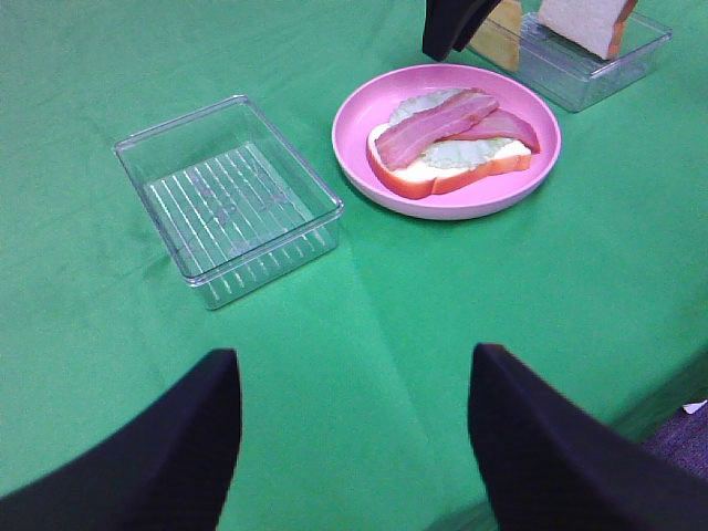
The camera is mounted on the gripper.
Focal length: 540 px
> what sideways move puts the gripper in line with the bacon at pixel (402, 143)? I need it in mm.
Something like 52 mm right.
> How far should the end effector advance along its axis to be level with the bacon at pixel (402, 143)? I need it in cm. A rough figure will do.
40 cm from the fingertips.
